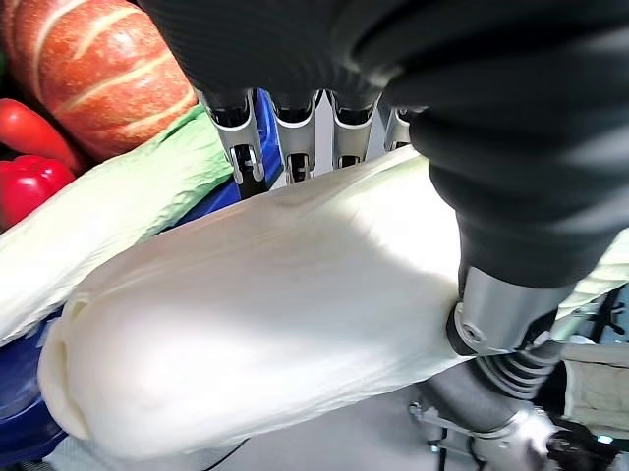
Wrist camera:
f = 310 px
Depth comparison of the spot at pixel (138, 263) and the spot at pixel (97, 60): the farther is the spot at pixel (97, 60).
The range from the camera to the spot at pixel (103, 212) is 256 mm.
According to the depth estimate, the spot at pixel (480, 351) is 98 mm from the camera.
